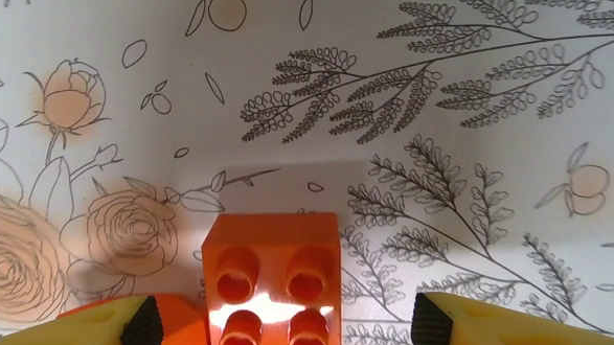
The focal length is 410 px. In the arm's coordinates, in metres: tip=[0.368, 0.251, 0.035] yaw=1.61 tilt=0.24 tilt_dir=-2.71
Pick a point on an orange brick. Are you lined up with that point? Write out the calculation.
Orange brick: pixel (271, 265)
Spot straight below the gripper: (287, 310)
Error right in the image ≈ -0.004 m
Error up in the image ≈ 0.011 m
Image right, in the arm's axes = (cos(yaw), sin(yaw)) = (cos(1.61), sin(1.61)) = (-0.039, 0.999)
Image up, in the arm's axes = (-sin(yaw), cos(yaw)) = (-0.999, -0.039)
Move = error right × image right + error up × image up = -0.004 × (-0.039, 0.999) + 0.011 × (-0.999, -0.039) = (-0.011, -0.004) m
Target = tip + move = (0.368, 0.251) + (-0.011, -0.004) = (0.357, 0.247) m
Distance to move = √((-0.011)² + (-0.004)²) = 0.012 m
Lined up (within 0.02 m)? 0.012 < 0.02, so yes
